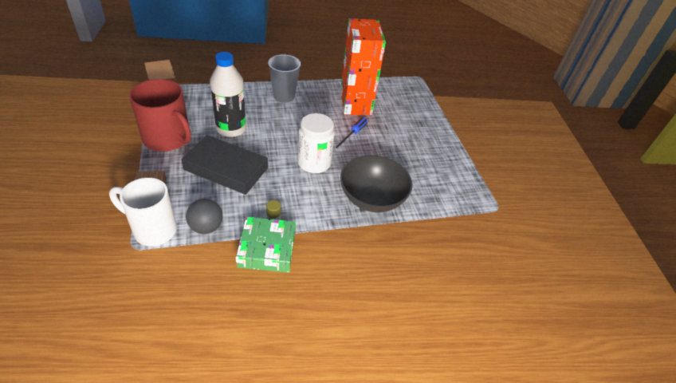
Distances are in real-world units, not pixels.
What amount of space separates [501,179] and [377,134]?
0.870ft

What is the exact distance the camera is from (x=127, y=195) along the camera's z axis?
0.672 metres

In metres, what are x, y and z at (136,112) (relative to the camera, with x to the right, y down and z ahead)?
(-0.355, -0.140, 0.791)

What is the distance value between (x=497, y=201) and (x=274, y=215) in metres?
0.415

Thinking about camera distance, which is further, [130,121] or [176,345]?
[130,121]

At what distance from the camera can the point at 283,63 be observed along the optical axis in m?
0.976

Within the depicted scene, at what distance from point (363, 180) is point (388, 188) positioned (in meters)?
0.049

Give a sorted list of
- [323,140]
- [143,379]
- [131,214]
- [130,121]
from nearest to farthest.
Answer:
[143,379] → [131,214] → [323,140] → [130,121]

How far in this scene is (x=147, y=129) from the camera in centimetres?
81.0

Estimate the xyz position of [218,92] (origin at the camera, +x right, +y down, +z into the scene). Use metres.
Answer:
(-0.218, -0.180, 0.820)

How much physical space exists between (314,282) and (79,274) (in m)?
0.343

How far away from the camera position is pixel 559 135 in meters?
1.004

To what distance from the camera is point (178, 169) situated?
81.8 cm

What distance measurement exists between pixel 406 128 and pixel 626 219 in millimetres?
452

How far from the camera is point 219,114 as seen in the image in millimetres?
857

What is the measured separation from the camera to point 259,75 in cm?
229.7

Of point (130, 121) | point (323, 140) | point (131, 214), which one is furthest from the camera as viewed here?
point (130, 121)

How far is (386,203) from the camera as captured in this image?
0.804 m

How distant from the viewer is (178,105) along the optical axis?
803 mm

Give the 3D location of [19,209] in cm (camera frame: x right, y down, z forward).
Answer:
(-51.4, 2.9, 72.4)

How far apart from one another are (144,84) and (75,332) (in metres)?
0.448

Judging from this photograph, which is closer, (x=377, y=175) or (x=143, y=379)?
(x=143, y=379)
